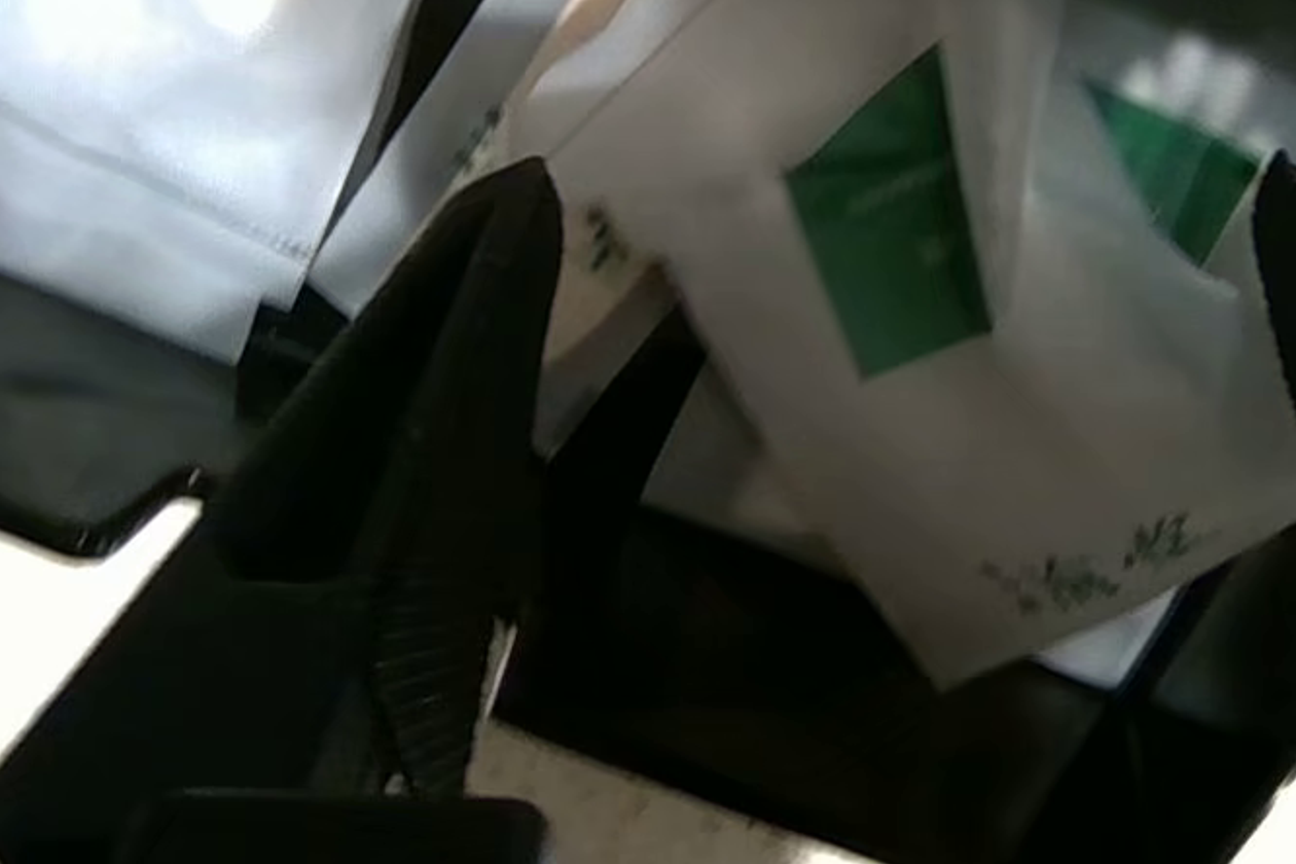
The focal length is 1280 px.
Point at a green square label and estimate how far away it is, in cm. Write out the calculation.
Pixel: (878, 181)
Edges: (861, 108), (908, 360)
Span in the image = sqrt((908 - 861)^2 + (360 - 108)^2) = 256 px
True span ≈ 2.9 cm
Distance = focal length * true span / span in the image = 1280 * 2.9 / 256 = 14.5 cm
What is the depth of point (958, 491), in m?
0.151
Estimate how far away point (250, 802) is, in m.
0.067
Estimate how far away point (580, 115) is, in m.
0.146
